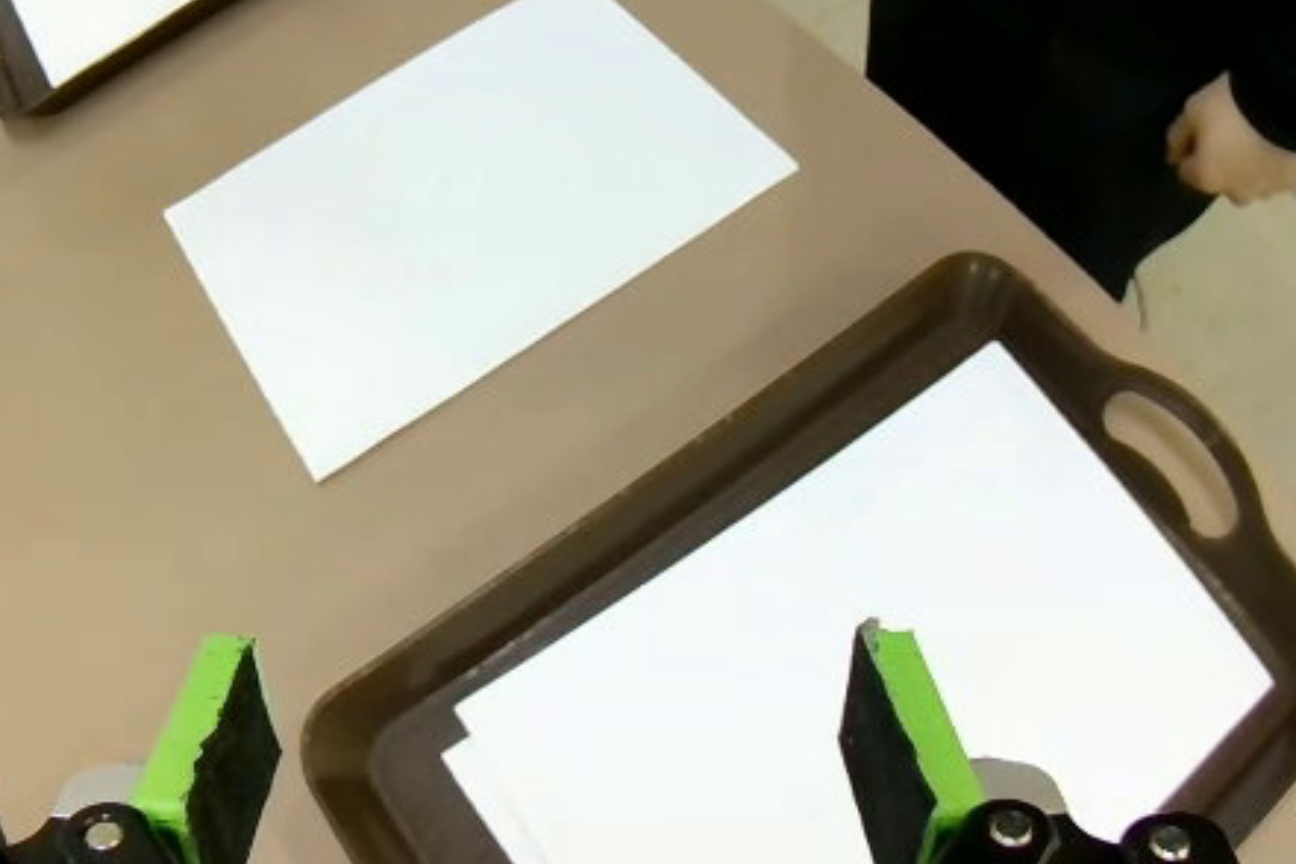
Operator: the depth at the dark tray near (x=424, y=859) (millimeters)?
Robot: 401 millimeters.
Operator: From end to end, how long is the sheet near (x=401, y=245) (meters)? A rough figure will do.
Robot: 0.29 meters.
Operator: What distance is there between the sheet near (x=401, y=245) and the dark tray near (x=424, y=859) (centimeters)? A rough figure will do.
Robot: 31 centimeters.
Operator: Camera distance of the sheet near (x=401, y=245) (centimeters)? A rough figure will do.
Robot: 56 centimeters.
